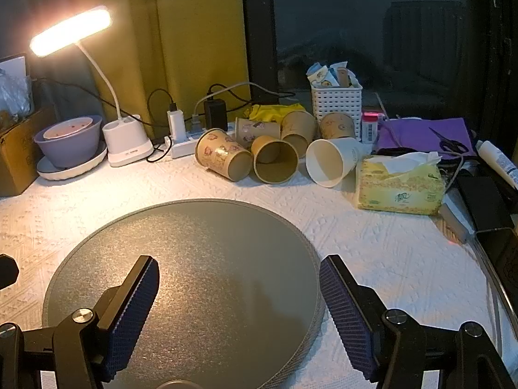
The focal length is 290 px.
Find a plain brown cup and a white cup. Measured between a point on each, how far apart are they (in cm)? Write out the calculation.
Plain brown cup: pixel (274, 158), depth ≈ 46.2 cm
White cup: pixel (330, 160), depth ≈ 41.1 cm
Gap across the image ≈ 7.9 cm
Depth gap = 46.2 - 41.1 = 5.1 cm
Total distance = √(gap across the image² + depth gap²) = √(7.9² + 5.1²) = 9.4 cm
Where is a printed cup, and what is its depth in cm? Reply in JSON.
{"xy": [223, 154], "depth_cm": 44.2}
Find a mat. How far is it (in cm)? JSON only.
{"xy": [197, 273], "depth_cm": 29.3}
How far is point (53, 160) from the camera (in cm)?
51.9
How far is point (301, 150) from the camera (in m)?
0.502
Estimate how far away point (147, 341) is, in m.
0.219
